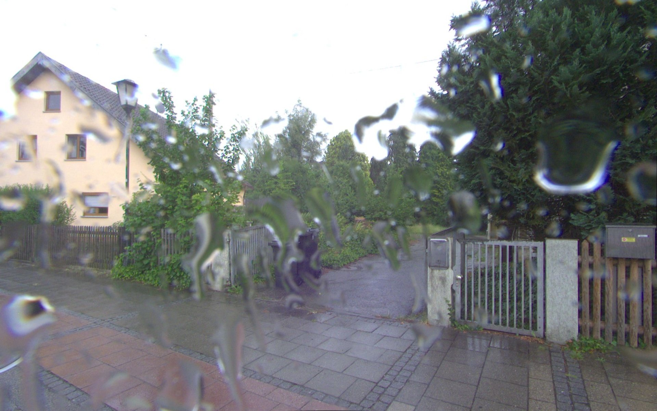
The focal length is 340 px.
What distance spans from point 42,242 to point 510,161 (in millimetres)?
11668

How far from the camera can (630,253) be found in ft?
10.6

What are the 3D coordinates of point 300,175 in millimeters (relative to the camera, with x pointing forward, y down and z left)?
(13233, -1370, 1124)

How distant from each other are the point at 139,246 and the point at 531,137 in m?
7.09

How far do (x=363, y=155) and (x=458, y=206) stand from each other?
9.82 metres

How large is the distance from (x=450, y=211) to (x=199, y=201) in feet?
85.8

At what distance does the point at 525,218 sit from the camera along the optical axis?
4580mm

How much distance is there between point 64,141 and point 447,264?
1876 cm

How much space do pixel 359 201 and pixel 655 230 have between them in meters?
17.6

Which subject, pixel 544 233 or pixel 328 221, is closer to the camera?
pixel 544 233

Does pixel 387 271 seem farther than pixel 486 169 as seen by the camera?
Yes

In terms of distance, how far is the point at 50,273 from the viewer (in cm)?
782

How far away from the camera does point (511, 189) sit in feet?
13.5

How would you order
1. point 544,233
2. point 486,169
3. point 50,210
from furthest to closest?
point 50,210
point 544,233
point 486,169

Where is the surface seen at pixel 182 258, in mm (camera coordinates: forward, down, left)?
(6391, 859, 2793)

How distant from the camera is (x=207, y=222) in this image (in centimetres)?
657

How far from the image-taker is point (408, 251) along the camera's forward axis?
1144 centimetres

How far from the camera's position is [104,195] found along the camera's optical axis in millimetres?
15791

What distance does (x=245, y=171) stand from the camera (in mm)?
7777

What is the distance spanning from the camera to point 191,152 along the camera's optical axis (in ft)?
24.3

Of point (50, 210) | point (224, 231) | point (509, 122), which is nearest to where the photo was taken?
point (509, 122)

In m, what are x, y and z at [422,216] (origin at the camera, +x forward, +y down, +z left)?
(38.08, 0.49, -10.57)

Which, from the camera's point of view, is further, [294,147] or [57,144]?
[294,147]
